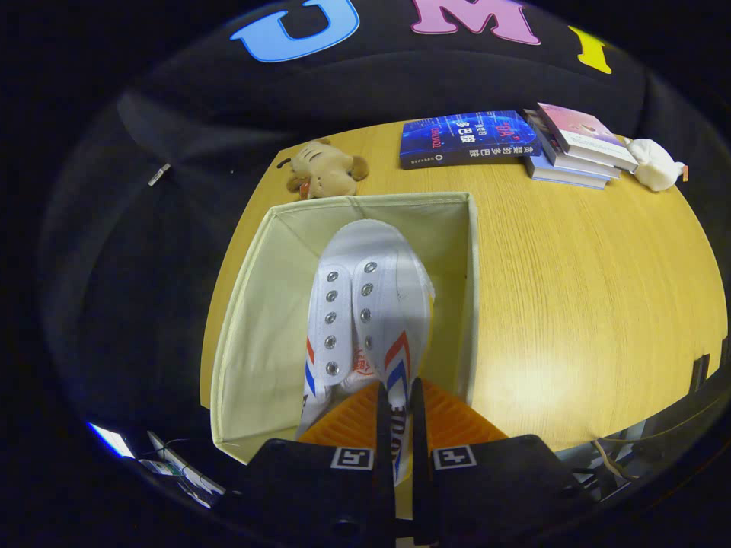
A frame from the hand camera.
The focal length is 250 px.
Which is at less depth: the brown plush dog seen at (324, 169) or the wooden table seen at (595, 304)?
The wooden table.
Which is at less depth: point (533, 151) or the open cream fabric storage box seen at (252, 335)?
The open cream fabric storage box seen at (252, 335).
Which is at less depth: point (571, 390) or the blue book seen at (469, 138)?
Point (571, 390).
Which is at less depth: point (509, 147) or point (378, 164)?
Point (509, 147).
